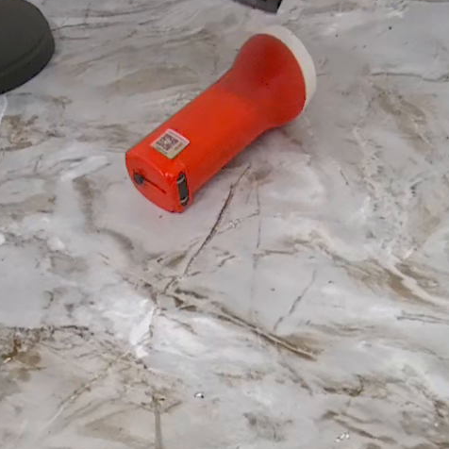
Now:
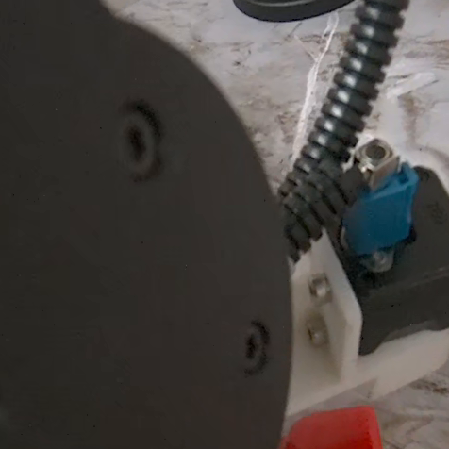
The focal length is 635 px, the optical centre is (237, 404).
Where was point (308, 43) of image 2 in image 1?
out of view
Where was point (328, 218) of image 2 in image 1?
moved
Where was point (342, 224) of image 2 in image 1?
moved
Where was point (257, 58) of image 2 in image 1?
out of view
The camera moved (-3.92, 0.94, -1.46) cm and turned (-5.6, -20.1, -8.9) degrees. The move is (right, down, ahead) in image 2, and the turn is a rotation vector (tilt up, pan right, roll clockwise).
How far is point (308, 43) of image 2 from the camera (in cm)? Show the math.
In image 1: out of view, so can't triangulate
Estimated depth ≈ 42.5 cm
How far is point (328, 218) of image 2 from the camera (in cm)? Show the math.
In image 1: it moved, so can't triangulate
Estimated depth ≈ 13.7 cm
